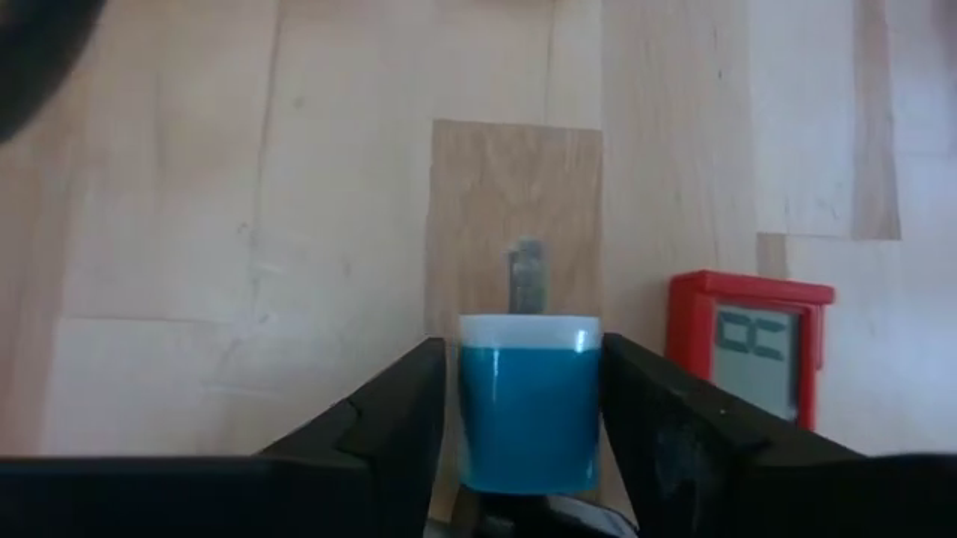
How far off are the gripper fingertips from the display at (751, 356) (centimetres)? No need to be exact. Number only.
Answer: 6
